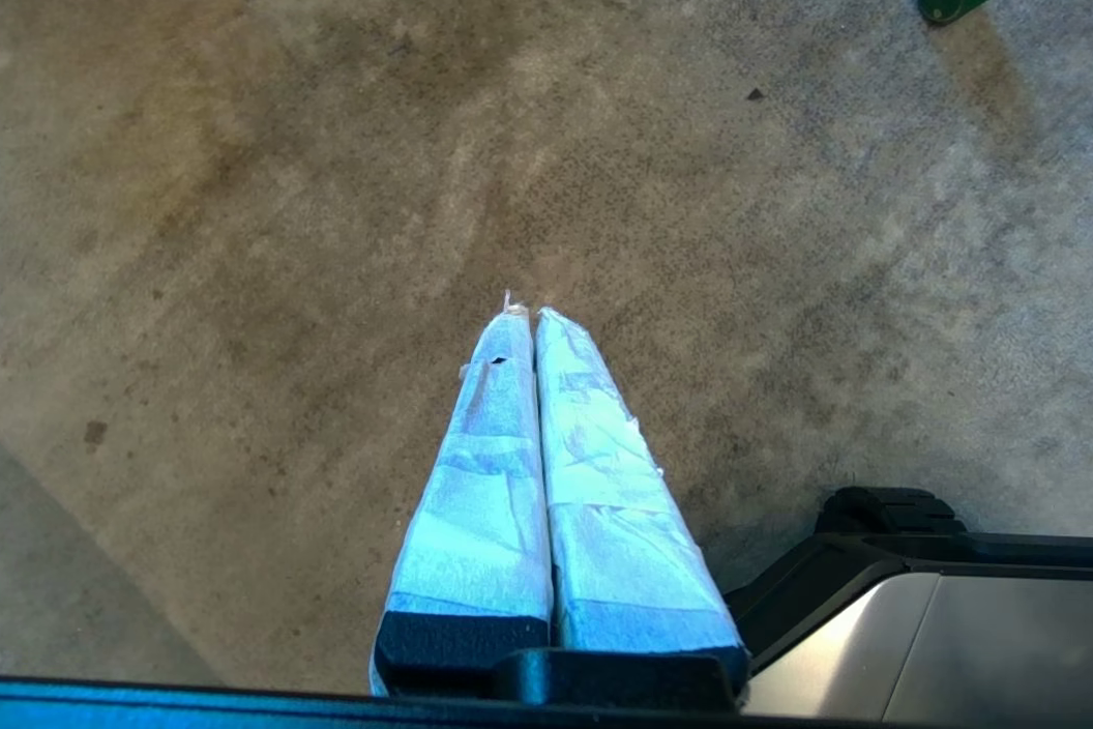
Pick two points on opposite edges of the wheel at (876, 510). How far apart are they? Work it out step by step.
Real size ≈ 9.8 cm
Endpoints: (823, 510), (952, 510)
Size in pixels = 952 - 823 = 129 px
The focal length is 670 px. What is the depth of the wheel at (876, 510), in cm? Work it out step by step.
Depth = focal length × real size / size in pixels = 670 × 9.8 / 129 = 50.9 cm
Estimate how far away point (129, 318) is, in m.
0.600
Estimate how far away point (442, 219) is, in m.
0.595
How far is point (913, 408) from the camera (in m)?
0.597
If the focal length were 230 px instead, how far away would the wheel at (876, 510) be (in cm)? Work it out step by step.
Depth = focal length × real size / size in pixels = 230 × 9.8 / 129 = 17.5 cm
